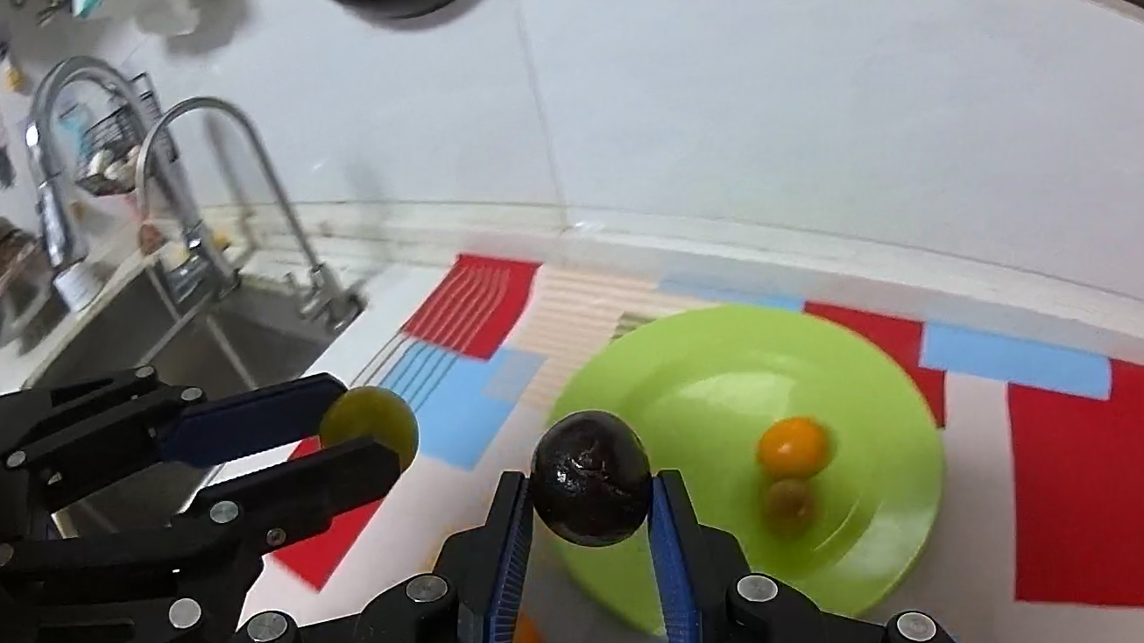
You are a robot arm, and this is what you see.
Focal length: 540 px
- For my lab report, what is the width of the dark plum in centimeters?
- A grasp on the dark plum requires a jaw opening of about 2.7 centimeters.
